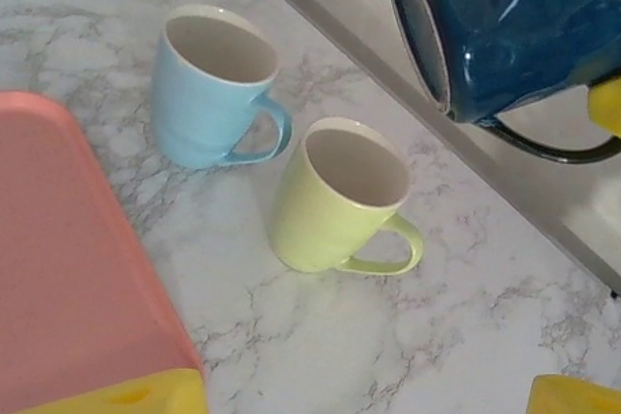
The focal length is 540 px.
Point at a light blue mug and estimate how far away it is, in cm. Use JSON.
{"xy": [207, 84], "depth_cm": 35.1}
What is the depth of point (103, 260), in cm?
35.1
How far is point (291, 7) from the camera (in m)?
0.637
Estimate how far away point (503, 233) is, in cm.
57.2
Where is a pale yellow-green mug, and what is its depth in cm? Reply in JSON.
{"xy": [329, 202], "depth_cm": 34.6}
